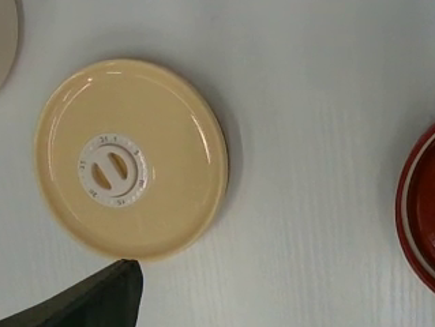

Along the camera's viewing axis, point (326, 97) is 0.283 m out.
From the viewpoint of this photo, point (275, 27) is 0.287 m away.
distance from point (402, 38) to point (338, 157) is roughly 0.070 m
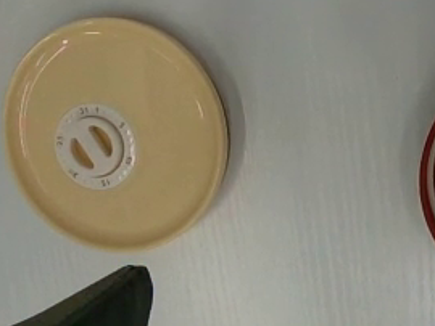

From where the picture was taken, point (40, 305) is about 0.364 m away.
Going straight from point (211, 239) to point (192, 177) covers 0.035 m.
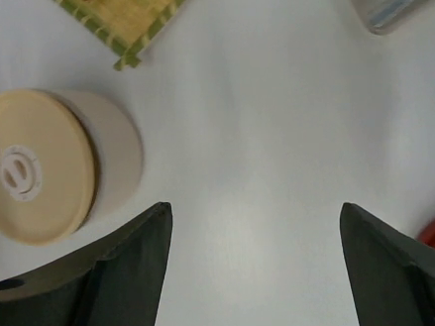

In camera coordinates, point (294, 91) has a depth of 0.294 m.
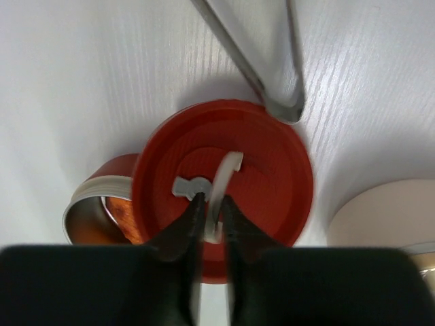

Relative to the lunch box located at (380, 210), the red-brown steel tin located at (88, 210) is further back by 0.049 m.
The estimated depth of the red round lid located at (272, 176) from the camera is 0.163 m.
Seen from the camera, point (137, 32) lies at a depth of 0.162 m.
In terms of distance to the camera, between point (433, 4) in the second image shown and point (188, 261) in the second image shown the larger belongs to point (188, 261) in the second image shown.
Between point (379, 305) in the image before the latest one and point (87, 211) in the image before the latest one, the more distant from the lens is point (87, 211) in the image before the latest one.
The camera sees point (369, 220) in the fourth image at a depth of 0.168 m.
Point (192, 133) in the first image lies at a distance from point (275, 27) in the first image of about 0.072 m.
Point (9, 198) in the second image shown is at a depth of 0.359 m.
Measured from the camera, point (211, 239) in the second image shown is 0.326 m away.
